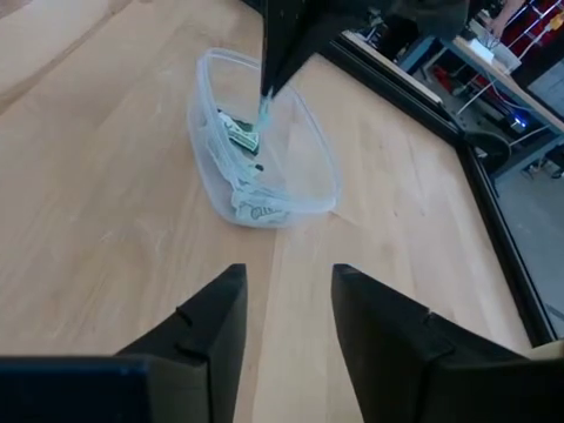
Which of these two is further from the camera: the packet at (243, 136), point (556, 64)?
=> Point (556, 64).
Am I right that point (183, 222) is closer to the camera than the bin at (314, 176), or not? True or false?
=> True.
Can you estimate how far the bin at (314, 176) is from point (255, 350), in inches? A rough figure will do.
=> 7 inches.
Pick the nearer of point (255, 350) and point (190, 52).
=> Point (255, 350).
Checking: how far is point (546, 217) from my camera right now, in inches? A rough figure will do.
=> 142 inches.
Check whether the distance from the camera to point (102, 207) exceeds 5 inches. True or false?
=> True.
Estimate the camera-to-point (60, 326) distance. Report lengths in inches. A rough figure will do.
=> 6 inches.
